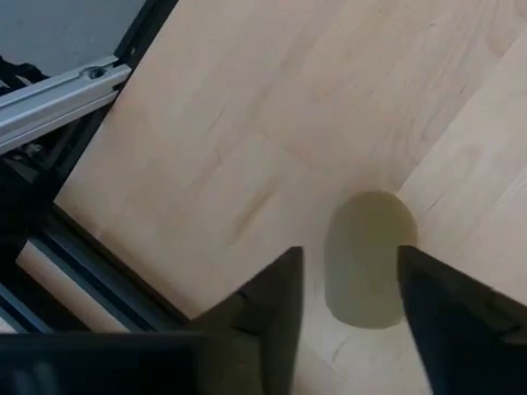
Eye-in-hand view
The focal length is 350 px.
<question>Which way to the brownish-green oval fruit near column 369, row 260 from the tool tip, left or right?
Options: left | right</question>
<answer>right</answer>
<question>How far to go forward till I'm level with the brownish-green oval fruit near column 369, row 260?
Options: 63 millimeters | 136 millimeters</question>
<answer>63 millimeters</answer>
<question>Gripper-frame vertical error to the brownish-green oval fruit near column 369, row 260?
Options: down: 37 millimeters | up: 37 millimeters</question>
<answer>down: 37 millimeters</answer>
